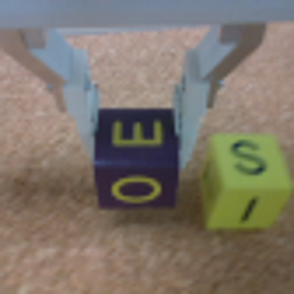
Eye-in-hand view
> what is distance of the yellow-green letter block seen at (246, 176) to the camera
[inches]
6.7 inches.
